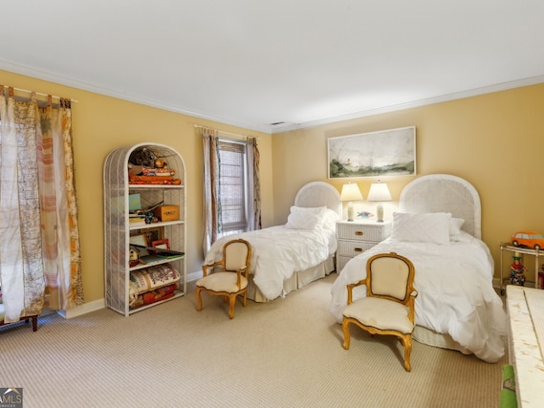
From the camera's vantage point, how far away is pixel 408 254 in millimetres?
2877

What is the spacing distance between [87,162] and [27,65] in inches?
41.8

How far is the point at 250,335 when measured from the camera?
273 cm

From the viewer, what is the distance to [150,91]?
11.9 feet

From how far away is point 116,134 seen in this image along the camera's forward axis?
11.8 feet

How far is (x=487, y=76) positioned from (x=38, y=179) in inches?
198

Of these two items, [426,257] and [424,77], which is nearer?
[426,257]

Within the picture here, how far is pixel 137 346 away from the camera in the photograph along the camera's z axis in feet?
8.43

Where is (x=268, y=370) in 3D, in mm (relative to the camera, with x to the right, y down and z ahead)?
(-30, 1262, 2197)

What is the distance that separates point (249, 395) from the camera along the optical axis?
1.93 m

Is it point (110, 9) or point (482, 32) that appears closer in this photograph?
point (110, 9)

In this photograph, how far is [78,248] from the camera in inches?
125

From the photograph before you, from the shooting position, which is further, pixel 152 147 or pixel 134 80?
pixel 152 147

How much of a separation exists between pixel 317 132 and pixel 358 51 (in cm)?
260

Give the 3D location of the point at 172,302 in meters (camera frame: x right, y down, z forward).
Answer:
(-1.24, 1.22, 3.59)

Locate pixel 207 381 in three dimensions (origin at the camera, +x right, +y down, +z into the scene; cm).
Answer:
(-46, 127, 207)

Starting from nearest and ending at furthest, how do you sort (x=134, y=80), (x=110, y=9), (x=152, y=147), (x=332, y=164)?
(x=110, y=9) < (x=134, y=80) < (x=152, y=147) < (x=332, y=164)

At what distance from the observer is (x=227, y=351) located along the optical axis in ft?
8.08

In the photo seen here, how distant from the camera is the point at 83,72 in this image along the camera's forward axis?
3.01 m

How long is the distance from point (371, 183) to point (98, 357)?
418cm

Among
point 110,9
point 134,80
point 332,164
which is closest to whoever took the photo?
point 110,9

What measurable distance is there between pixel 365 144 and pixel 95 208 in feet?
13.0

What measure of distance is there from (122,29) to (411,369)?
3.42m
